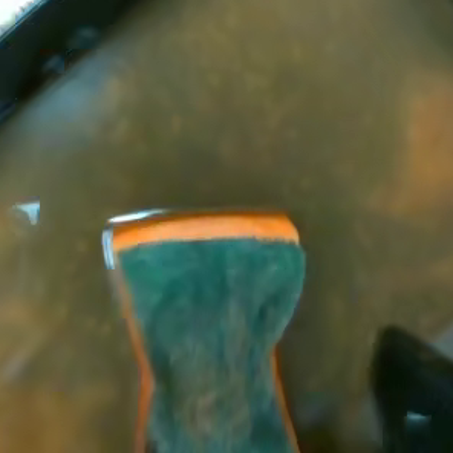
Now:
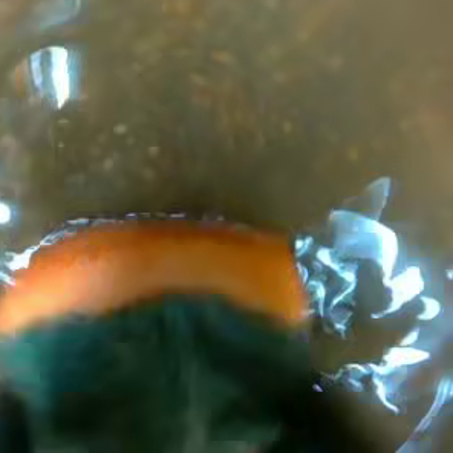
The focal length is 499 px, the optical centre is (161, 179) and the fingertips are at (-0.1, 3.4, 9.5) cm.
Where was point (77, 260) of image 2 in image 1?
[153, 228]
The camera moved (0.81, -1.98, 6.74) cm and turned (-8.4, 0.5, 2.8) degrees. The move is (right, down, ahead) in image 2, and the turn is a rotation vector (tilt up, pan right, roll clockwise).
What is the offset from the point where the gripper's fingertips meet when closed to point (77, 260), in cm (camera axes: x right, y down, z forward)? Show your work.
In image 1: (153, 228)
Lens distortion: small
Without the rotation = (153, 228) rotated by (8.4, -0.5, -2.8) degrees = (149, 155)
Parallax in y = 155 - 260 = -105 px
Pixels from centre = 155 - 179 = -24 px
Depth = (focal length * move down - pixels from centre * move ahead) / parallax = (499 * (-1.98) - (-24) * 6.74) / (-105) = (-988.02 - (-161.76)) / (-105) = -826.26 / (-105) = 7.9 cm
Right of the camera = (x - centre x) * depth / focal length = (77 - 161) * 7.9 / 499 = -1.3 cm
Down from the camera = (y - centre y) * depth / focal length = (260 - 179) * 7.9 / 499 = 1.3 cm
Offset = (right, down, depth) - fingertips = (-1.3, 1.3, 7.9) - (-0.1, 3.4, 9.5) = (-1.2, -2.1, -1.6) cm
Would the fingertips close on that exact spot? no
